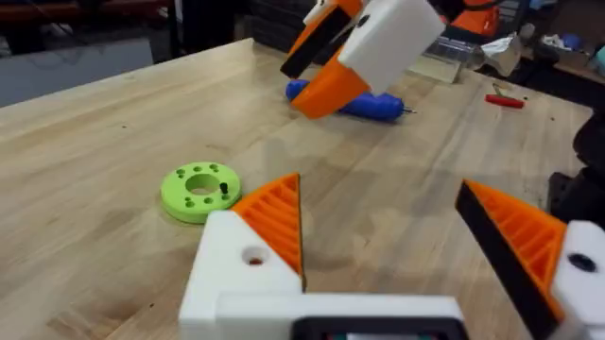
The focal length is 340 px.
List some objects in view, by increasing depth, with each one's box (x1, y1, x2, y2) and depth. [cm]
black screw: [568, 253, 597, 273]; 9.2 cm
green plastic ring: [161, 162, 241, 224]; 40.4 cm
blue electric screwdriver: [285, 79, 416, 121]; 58.6 cm

